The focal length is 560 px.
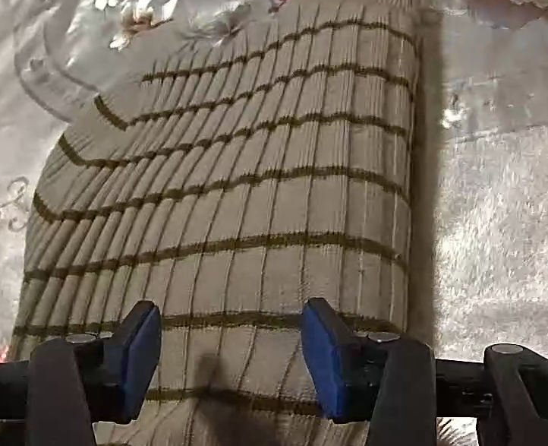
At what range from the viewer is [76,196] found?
252 millimetres

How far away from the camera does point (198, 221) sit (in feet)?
0.69

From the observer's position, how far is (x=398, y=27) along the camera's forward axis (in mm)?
246

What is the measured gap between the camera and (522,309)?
0.627ft

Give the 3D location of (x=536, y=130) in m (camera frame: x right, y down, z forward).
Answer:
(0.112, -0.037, 0.221)

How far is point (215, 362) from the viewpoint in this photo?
177 millimetres

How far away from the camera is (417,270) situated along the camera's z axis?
21.7 centimetres

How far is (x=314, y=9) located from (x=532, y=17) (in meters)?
0.11

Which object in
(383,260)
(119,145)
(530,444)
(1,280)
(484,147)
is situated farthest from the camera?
(1,280)

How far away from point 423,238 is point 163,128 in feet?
0.41

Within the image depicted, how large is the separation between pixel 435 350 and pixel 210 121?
0.438 feet

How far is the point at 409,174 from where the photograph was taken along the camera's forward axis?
9.36 inches

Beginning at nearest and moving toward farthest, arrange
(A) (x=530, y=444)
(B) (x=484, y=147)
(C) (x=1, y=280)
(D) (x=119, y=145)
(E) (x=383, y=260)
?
(A) (x=530, y=444), (E) (x=383, y=260), (B) (x=484, y=147), (D) (x=119, y=145), (C) (x=1, y=280)

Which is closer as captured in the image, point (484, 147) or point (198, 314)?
point (198, 314)

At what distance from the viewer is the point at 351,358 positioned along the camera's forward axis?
9.8cm

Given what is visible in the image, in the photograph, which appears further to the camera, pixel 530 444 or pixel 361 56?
pixel 361 56

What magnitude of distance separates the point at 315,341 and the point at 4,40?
1.546 feet

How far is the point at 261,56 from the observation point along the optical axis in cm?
25.9

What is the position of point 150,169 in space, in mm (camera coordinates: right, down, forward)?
(-53, -23, 241)

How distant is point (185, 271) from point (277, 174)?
4.9 centimetres

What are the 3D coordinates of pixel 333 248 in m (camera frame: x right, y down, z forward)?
(0.020, 0.009, 0.186)

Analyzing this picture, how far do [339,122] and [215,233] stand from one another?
0.209ft

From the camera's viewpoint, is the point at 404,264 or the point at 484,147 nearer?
the point at 404,264
